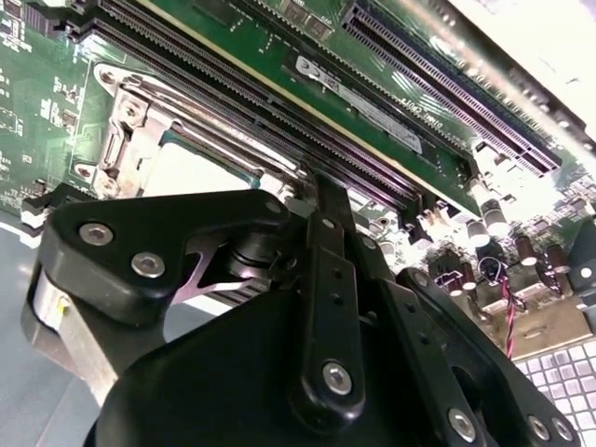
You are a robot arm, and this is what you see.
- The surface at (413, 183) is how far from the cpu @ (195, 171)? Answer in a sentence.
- The straight-line distance between the cpu @ (195, 171) and the surface at (413, 183) is 0.088 m.
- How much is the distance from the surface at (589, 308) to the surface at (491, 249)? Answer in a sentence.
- In the real scene, the surface at (589, 308) and the surface at (491, 249) are separated by 0.044 m, point to point.
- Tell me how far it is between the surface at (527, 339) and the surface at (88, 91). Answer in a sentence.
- Taking depth into account, the surface at (527, 339) and the surface at (88, 91) are 0.217 m apart.
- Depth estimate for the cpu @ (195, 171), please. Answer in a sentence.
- The distance between the camera and the cpu @ (195, 171) comes out to 0.152 m.
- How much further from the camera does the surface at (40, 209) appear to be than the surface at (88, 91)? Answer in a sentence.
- The depth offset of the surface at (40, 209) relative to the surface at (88, 91) is 0.031 m.
